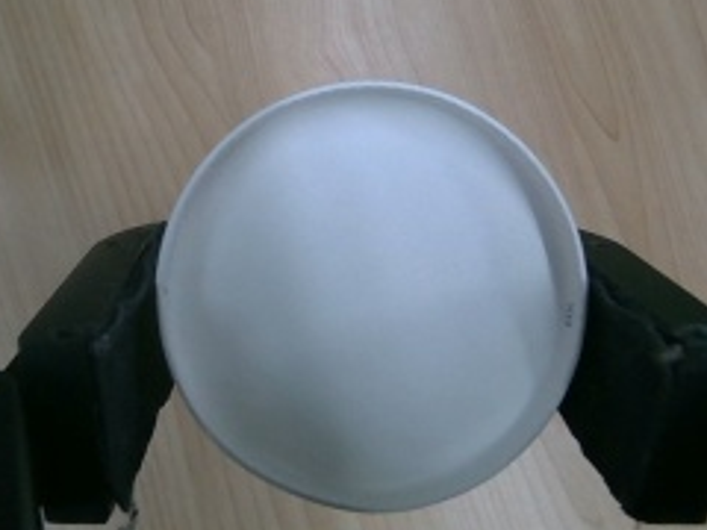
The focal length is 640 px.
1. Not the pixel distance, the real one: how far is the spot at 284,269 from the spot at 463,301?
1.0 in
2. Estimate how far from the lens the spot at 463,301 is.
3.5 in
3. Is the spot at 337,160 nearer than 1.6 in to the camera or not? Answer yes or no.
no
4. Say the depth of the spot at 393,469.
3.4 in
